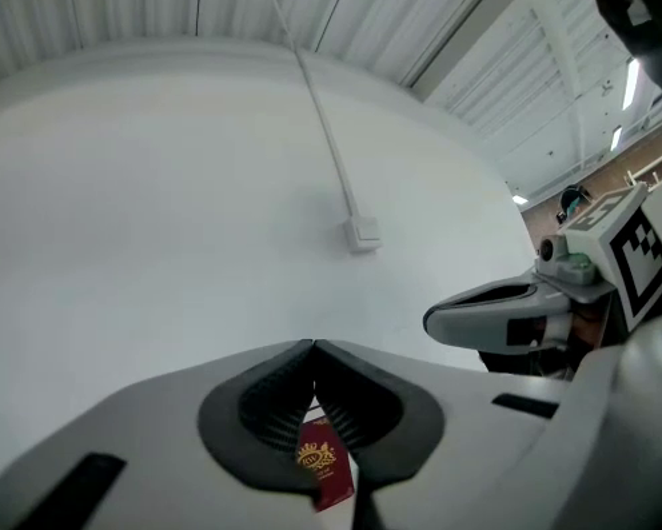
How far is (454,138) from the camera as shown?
45.45 inches

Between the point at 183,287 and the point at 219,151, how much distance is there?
35.5 centimetres

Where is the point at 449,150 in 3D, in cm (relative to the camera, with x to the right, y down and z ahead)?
(73.2, -67.4, 102.2)

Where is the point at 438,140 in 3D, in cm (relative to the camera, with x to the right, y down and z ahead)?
(65.5, -71.7, 99.8)

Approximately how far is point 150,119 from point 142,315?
1.766 feet

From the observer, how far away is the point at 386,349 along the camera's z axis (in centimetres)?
49.0

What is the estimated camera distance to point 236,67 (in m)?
0.529

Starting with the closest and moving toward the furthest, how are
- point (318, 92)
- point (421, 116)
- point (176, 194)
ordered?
point (176, 194) < point (318, 92) < point (421, 116)

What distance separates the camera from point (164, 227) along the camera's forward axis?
1.098 feet

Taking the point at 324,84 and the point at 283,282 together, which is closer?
the point at 283,282

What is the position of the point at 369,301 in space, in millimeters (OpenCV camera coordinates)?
(95, 90, 501)

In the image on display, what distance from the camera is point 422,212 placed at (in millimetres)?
697

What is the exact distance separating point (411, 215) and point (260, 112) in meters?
0.614

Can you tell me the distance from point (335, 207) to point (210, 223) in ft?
1.048

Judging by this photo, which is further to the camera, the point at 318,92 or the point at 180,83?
the point at 318,92

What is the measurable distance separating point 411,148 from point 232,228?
856 mm

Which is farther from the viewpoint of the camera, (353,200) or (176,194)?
(353,200)

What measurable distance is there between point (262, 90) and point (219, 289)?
2.321ft

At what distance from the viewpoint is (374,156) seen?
2.203 feet

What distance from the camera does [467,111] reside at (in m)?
1.355

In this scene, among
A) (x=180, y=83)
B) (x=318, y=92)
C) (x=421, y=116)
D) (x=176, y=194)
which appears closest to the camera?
(x=176, y=194)

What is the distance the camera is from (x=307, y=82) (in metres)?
0.663

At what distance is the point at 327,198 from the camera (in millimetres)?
529
